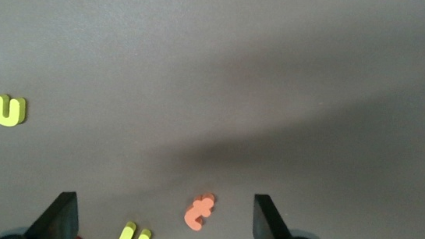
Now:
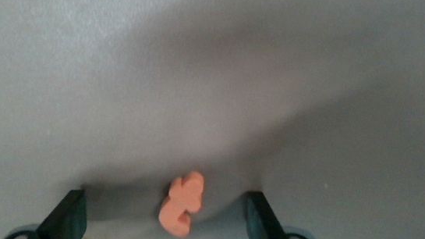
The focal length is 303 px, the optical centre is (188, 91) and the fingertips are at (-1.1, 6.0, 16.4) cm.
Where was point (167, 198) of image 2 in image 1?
[190, 206]
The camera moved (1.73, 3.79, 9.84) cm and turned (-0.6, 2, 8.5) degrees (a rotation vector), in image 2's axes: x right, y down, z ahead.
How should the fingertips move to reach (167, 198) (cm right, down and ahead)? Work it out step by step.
In image 1: (190, 206)
Lens distortion: small
Corrected for the turn = (190, 206) rotated by (0.6, -2, -8.5) degrees = (196, 202)
Shift in x = 196 − 167 = 29 px
Pixels from centre = 196 − 188 = 8 px
Depth = (focal length × move right − pixels from centre × move ahead) / shift = (303 × 1.73 − 8 × 9.84) / 29 = (524.19 − 78.72) / 29 = 445.47 / 29 = 15.4 cm
Right of the camera = (x − centre x) × depth / focal length = (167 − 188) × 15.4 / 303 = -1.1 cm
Down from the camera = (y − centre y) × depth / focal length = (198 − 91) × 15.4 / 303 = 5.4 cm
From the fingertips = (right, down, depth) − fingertips = (-1.1, 5.4, 15.4) − (-1.1, 6.0, 16.4) = (0.0, -0.6, -1.0) cm
If I closed now, would that point be between the fingertips? yes
